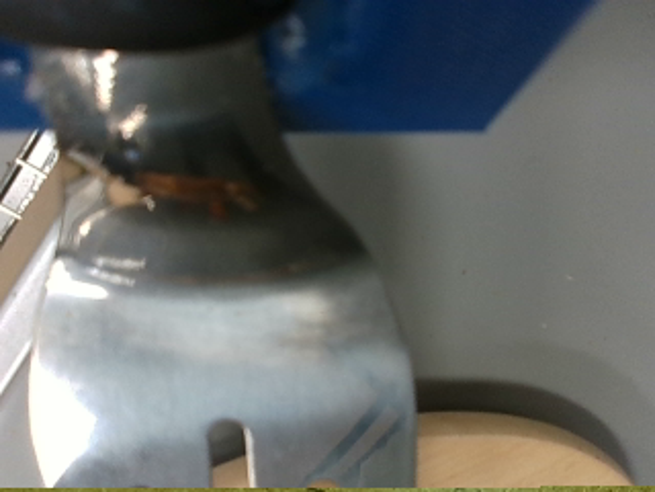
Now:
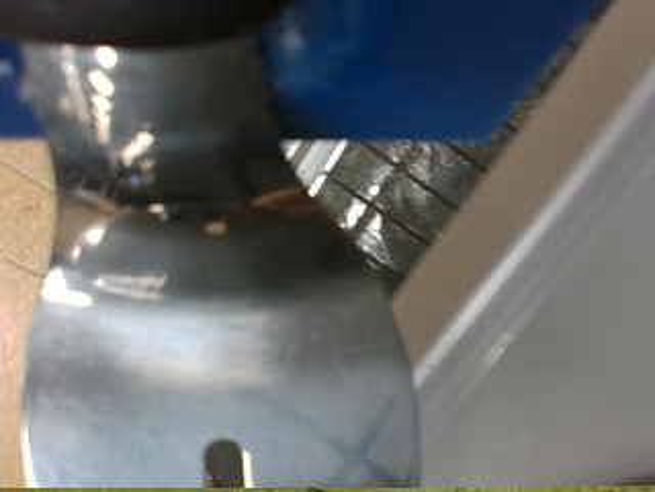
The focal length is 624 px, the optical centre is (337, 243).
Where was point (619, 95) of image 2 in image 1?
out of view
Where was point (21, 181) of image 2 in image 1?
out of view
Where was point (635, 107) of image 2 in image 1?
out of view
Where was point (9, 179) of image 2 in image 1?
out of view
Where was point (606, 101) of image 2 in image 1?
out of view
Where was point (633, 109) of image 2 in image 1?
out of view
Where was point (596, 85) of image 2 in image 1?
out of view
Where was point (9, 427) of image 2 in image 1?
out of view
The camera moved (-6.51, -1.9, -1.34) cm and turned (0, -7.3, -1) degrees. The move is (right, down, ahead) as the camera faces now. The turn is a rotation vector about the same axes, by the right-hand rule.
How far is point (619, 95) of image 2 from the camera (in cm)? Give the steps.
Match in image 1: out of view, so can't triangulate
Estimated depth ~ 12.8 cm
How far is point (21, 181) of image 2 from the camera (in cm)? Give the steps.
Match in image 1: out of view, so can't triangulate
Estimated depth ~ 36.9 cm
